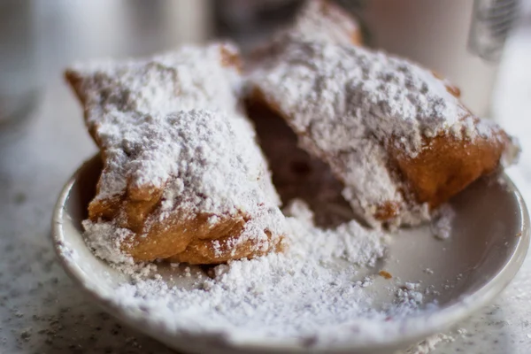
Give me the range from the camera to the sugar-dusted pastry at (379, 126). Close to 29.0 centimetres.
